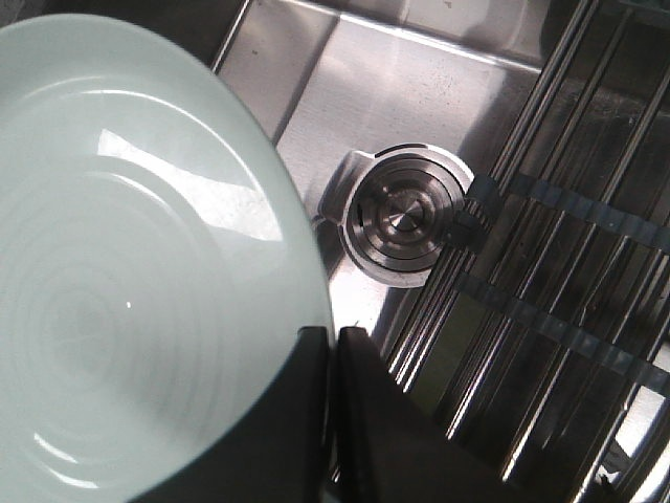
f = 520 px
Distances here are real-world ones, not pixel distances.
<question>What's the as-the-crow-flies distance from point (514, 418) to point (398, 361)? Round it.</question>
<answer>about 9 cm</answer>
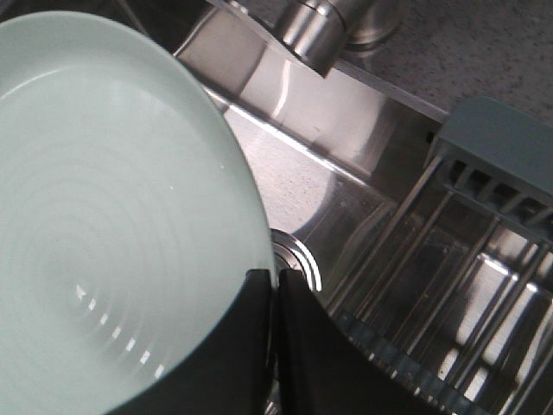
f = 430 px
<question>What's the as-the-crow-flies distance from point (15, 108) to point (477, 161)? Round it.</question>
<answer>about 24 cm</answer>
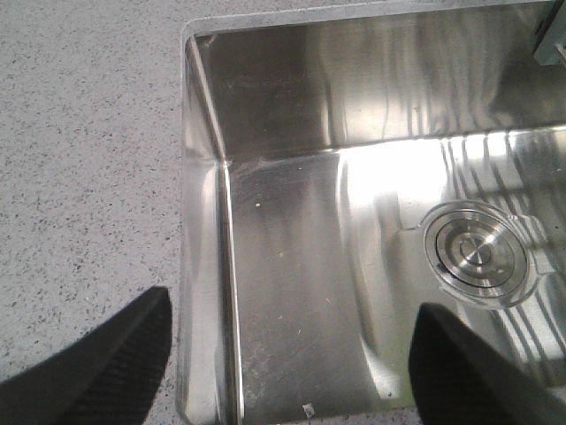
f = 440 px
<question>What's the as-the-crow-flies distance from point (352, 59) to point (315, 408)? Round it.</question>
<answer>about 35 cm</answer>
